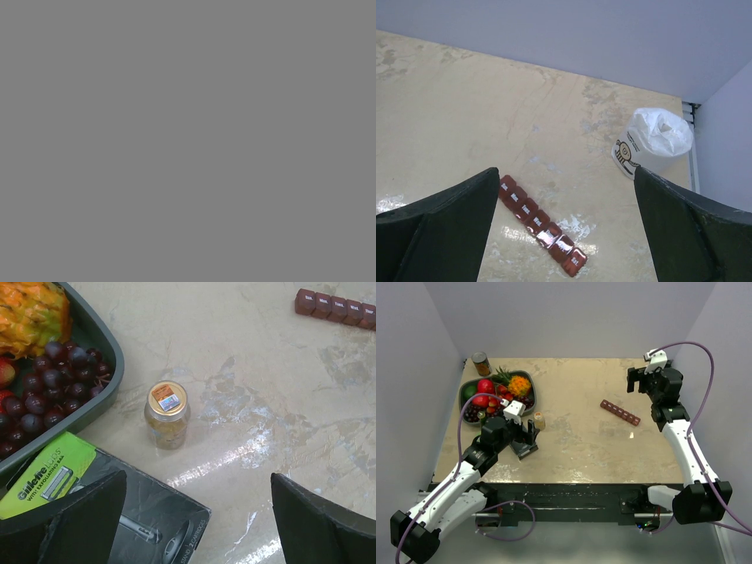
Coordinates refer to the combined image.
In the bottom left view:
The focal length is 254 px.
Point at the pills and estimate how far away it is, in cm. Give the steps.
Pixel: (350, 311)
Endpoints: (349, 324), (354, 300)
Size in the image = √((354 − 349)² + (324 − 300)²) = 25 px
Real size ≈ 4.0 cm
Depth = focal length × real size ÷ size in the image = 254 × 4.0 ÷ 25 = 40.6 cm
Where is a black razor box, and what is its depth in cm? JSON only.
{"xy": [156, 525], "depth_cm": 24.4}
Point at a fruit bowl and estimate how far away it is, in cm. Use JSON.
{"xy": [107, 350], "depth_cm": 30.8}
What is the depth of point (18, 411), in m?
0.26
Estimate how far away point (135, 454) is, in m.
0.32
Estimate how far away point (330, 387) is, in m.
0.40
